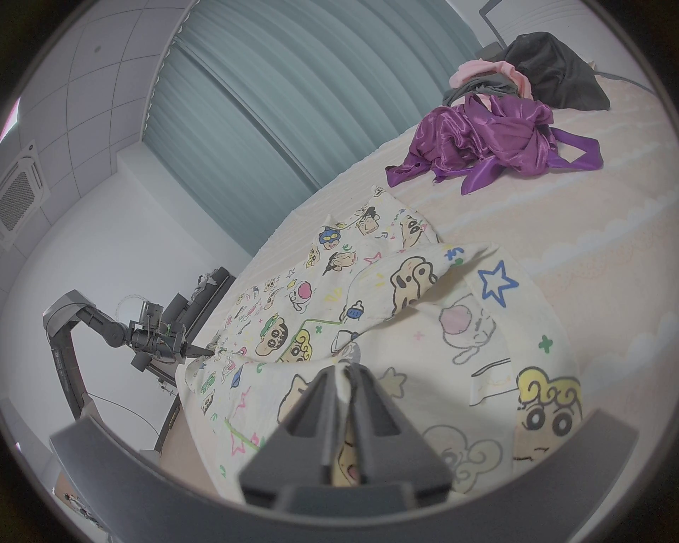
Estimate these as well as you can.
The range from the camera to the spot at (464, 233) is 14.4 centimetres.
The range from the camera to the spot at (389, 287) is 13.9 centimetres.
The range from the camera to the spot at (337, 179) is 107.8 centimetres.
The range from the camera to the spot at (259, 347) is 21.5 centimetres.
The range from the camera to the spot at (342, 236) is 31.9 centimetres.
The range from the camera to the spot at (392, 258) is 15.4 centimetres.
